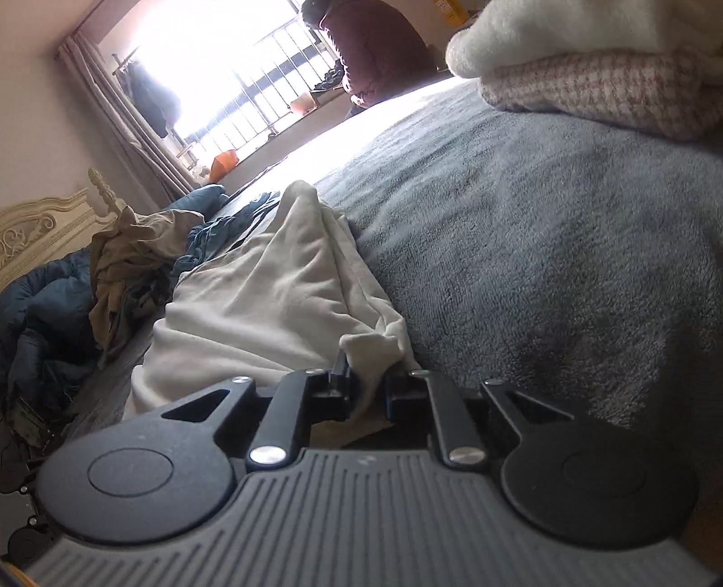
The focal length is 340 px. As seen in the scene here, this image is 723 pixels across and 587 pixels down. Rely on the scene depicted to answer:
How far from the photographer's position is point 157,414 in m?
0.06

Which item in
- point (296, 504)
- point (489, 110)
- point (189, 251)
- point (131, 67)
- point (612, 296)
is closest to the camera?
point (296, 504)

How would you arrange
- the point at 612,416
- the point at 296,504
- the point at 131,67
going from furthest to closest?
the point at 131,67
the point at 612,416
the point at 296,504

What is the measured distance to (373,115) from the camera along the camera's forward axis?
0.96 m

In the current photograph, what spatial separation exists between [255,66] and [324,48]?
2.148 feet

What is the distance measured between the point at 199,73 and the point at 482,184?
3.30 metres

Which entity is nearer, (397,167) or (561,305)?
(561,305)

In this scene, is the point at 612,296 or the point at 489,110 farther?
the point at 489,110

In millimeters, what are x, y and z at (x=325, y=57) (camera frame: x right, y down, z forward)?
(-385, -2021, 2582)

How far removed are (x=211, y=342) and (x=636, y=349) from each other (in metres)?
0.21

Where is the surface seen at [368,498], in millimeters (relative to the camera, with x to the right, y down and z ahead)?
(0, 36, 47)

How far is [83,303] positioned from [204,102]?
8.753 ft

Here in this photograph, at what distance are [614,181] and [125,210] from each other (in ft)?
3.21

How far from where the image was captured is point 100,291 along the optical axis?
70.1cm

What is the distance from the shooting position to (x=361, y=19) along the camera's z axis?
1106 millimetres

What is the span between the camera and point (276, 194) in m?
0.75

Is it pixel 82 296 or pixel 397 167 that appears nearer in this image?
pixel 397 167

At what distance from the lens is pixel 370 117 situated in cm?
97.0

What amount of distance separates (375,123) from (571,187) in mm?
752

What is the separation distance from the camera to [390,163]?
1.342ft

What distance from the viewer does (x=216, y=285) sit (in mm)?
275

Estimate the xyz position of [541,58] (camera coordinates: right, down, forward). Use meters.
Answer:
(0.149, -0.189, 0.215)

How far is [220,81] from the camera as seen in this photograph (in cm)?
256.3
